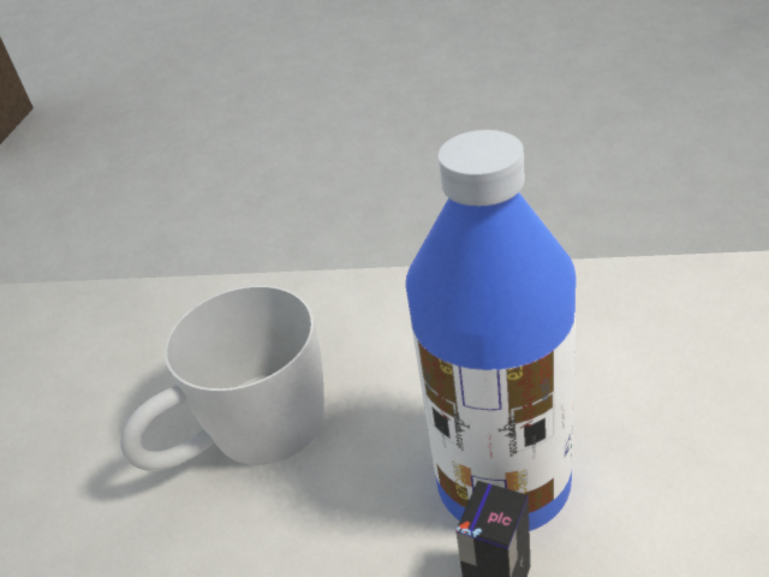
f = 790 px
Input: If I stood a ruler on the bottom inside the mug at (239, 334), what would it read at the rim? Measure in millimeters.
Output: 62
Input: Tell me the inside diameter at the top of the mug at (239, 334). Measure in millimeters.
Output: 75
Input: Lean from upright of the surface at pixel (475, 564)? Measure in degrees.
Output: 0
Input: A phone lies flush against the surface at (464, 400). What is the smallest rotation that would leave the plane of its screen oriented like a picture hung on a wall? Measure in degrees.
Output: 0
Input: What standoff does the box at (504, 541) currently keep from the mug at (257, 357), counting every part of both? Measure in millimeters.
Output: 109
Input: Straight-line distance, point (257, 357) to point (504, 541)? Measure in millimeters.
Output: 206
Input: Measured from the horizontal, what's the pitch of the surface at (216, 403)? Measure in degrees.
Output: 88
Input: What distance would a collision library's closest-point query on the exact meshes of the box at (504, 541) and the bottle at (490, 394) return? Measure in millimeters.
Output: 10
